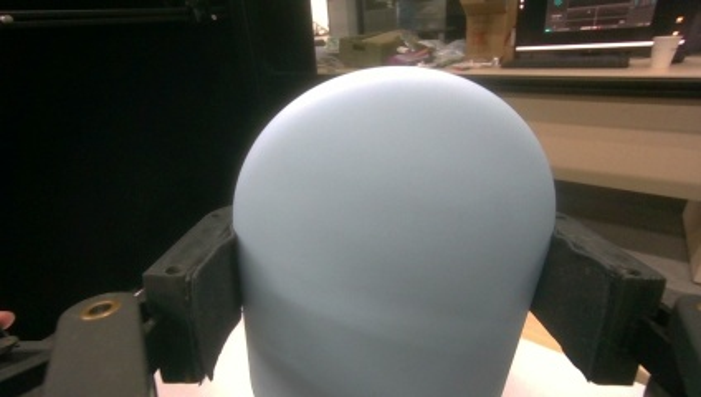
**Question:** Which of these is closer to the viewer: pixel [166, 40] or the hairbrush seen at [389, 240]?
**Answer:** It's the hairbrush seen at [389, 240].

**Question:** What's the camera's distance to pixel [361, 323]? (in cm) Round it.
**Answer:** The depth is 8 cm.

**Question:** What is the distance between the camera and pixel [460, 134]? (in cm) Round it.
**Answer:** 7 cm, roughly.

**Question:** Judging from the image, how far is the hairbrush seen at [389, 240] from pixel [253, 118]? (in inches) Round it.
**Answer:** About 58 in.

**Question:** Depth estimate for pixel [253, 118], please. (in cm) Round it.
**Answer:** Roughly 146 cm from the viewpoint.

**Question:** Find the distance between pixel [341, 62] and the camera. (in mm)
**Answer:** The camera is 1932 mm from pixel [341, 62].

